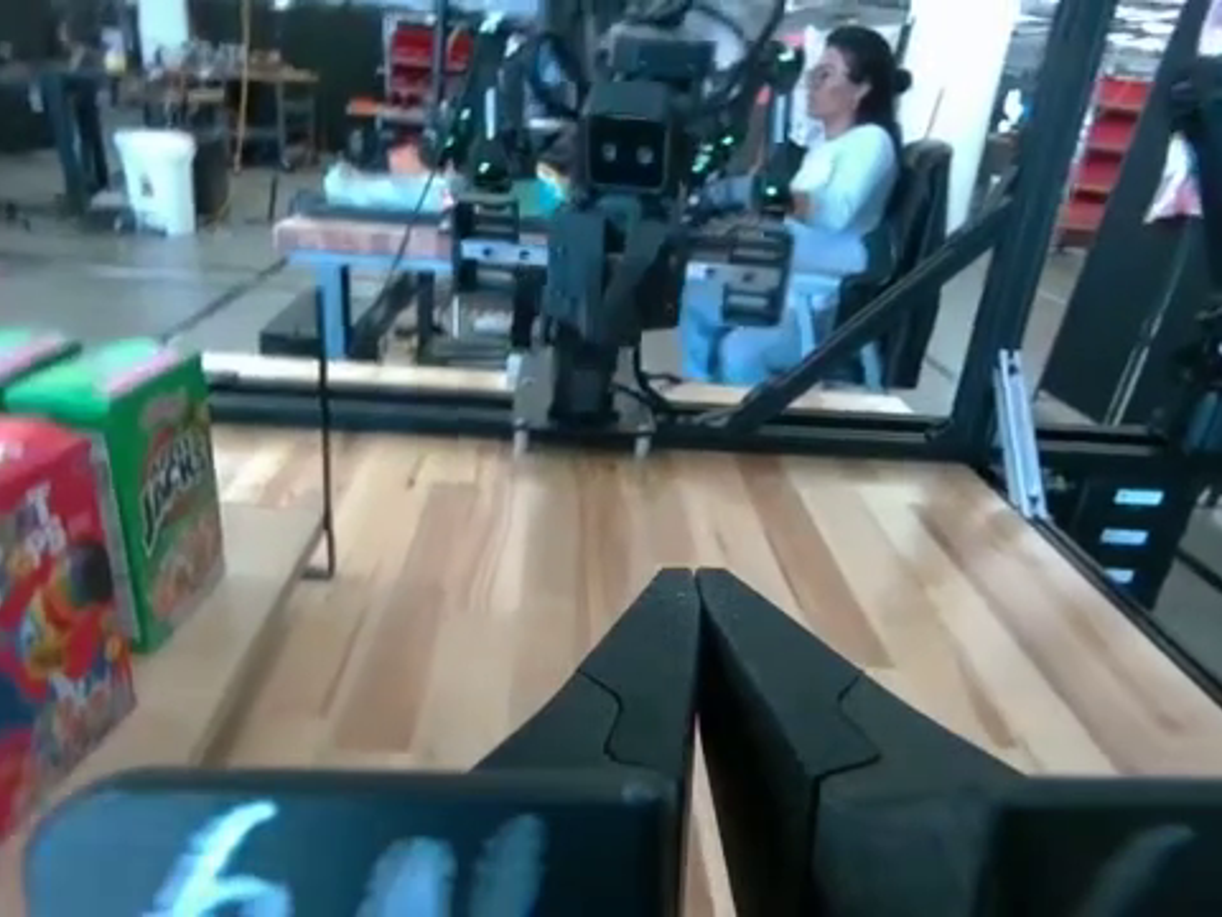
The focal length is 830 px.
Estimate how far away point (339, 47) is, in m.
4.694
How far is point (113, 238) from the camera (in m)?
4.700
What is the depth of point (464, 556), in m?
0.553
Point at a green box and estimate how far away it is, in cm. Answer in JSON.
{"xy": [126, 393], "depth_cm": 33.1}
